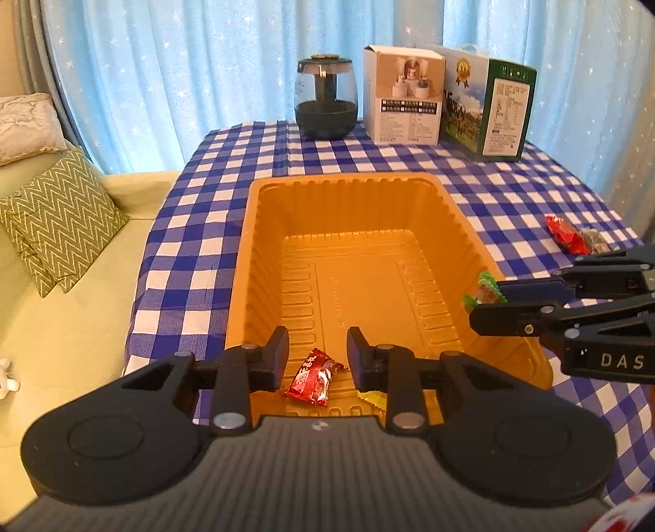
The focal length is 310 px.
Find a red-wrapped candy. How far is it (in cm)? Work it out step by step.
Location: (313, 377)
Endpoints: (298, 369), (328, 389)
Apparent size = √((328 − 298)² + (389 − 369)²) = 36 px
True size ≈ 2.7 cm
Depth = focal length × true size / apparent size = 310 × 2.7 / 36 = 23.2 cm
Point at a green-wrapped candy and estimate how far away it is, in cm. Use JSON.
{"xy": [485, 291], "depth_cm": 16.2}
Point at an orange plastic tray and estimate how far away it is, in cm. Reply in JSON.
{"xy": [344, 178], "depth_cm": 32.8}
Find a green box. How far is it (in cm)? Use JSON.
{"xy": [491, 107], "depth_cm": 42.3}
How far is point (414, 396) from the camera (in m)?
0.069
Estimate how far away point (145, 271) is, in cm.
31.8
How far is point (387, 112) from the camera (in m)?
0.511
